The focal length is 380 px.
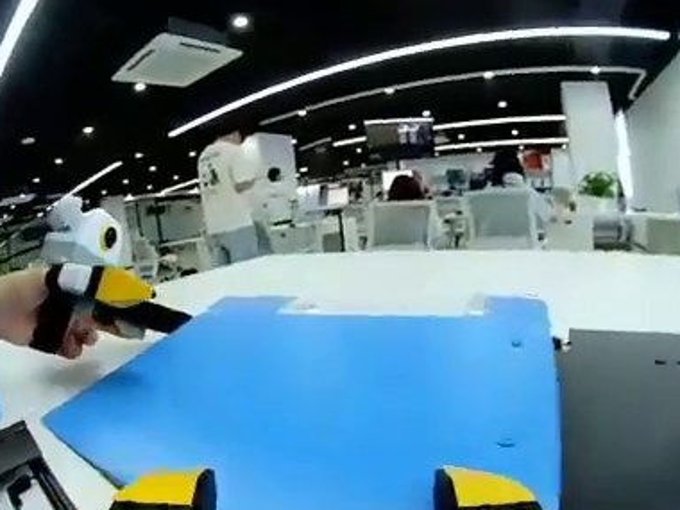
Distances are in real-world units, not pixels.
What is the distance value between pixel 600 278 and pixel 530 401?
413mm

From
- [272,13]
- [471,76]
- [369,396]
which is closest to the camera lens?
[369,396]

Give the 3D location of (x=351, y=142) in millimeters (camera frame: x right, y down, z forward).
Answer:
(204, -1876, 6116)

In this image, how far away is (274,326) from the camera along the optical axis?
0.987 feet

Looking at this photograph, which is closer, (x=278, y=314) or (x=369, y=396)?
(x=369, y=396)

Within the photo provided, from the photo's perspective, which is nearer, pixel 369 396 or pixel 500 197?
pixel 369 396

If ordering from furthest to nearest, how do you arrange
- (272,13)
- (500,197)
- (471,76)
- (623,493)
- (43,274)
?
(471,76), (272,13), (500,197), (43,274), (623,493)

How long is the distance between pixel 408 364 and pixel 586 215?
9.966 feet

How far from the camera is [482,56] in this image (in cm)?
432.6

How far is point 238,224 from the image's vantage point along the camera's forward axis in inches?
99.70

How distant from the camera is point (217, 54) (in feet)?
10.37

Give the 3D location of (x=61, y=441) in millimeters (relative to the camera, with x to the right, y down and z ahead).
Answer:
(-177, 112, 171)

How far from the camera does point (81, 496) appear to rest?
0.12 metres

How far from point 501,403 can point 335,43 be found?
4386 millimetres

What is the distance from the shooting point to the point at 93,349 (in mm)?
359

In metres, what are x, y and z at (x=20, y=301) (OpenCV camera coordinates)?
(-0.291, 0.031, 0.254)

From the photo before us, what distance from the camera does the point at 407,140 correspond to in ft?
10.77

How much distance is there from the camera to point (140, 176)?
17.300ft

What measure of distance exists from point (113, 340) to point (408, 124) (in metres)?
3.27

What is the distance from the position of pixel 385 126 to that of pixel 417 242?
134.3cm

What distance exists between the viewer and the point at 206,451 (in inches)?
6.12

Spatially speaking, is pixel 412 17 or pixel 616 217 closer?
pixel 616 217

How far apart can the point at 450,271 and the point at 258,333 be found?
0.39 metres
